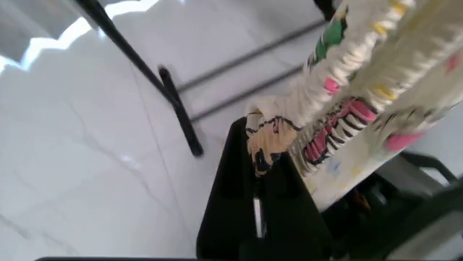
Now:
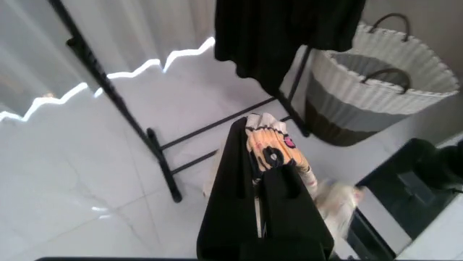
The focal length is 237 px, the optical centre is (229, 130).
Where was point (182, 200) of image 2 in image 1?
[203, 154]
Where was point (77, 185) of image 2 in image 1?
[83, 136]
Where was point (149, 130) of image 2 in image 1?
[162, 70]
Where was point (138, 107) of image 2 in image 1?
[148, 42]
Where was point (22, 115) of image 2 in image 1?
[17, 60]
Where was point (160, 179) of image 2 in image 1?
[177, 129]
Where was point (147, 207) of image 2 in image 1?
[162, 163]
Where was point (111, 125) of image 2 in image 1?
[118, 66]
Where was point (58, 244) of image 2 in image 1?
[69, 201]
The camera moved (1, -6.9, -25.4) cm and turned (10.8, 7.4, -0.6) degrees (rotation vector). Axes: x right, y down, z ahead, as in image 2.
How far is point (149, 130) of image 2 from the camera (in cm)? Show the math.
In image 1: (162, 70)
Lens distortion: small
Corrected for the turn = (162, 70) rotated by (-10.8, -7.4, 0.6) degrees = (130, 113)
Shift in x = 130 - 149 = -19 px
Pixels from centre = 130 - 229 = -99 px
Depth = (focal length × move right - pixels from centre × move ahead) / shift = (237 × 1 - (-99) × (-25.4)) / (-19) = (237 - 2514.6) / (-19) = -2277.6 / (-19) = 119.9 cm
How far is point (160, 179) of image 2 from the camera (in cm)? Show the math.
In image 1: (177, 129)
Lens distortion: small
Corrected for the turn = (177, 129) rotated by (-10.8, -7.4, 0.6) degrees = (142, 174)
Shift in x = 142 - 160 = -18 px
Pixels from centre = 142 - 229 = -87 px
Depth = (focal length × move right - pixels from centre × move ahead) / shift = (237 × 1 - (-87) × (-25.4)) / (-18) = (237 - 2209.8) / (-18) = -1972.8 / (-18) = 109.6 cm
